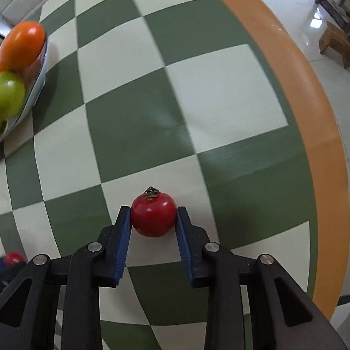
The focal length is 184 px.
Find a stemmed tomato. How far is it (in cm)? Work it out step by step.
Position in the image: (153, 215)
Edge pixels: (136, 231), (170, 196)
Size in pixels = √((170 − 136)² + (231 − 196)²) = 49 px
Real size ≈ 3.1 cm
Distance from the camera = focal length × real size / size in pixels = 184 × 3.1 / 49 = 11.6 cm
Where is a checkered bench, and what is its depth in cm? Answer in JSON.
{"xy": [213, 87], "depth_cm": 12.4}
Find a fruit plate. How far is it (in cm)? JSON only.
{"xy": [33, 93], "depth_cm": 15.2}
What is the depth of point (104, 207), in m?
0.148
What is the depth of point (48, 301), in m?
0.048
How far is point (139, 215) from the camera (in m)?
0.108
